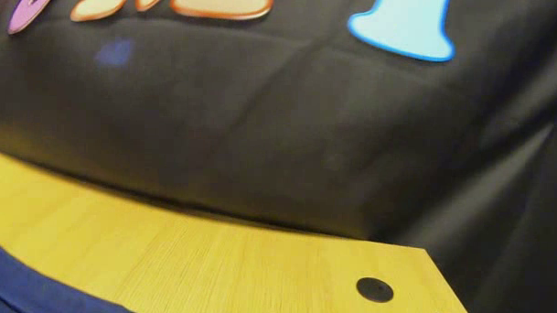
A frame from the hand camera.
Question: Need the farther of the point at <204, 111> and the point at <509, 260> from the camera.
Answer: The point at <509, 260>.

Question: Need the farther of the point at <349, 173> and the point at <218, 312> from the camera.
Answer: The point at <349, 173>.

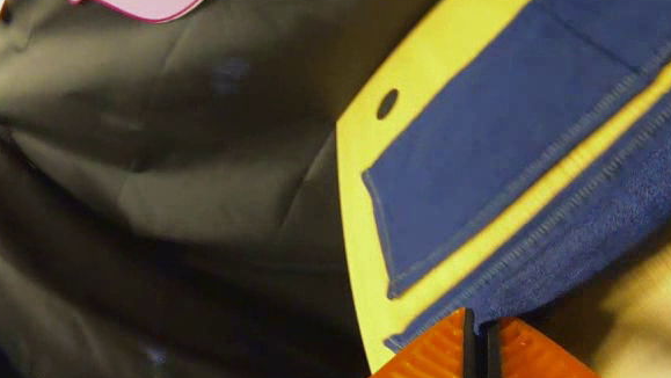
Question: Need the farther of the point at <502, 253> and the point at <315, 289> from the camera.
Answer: The point at <315, 289>.

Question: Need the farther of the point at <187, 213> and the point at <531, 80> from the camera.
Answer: The point at <187, 213>.

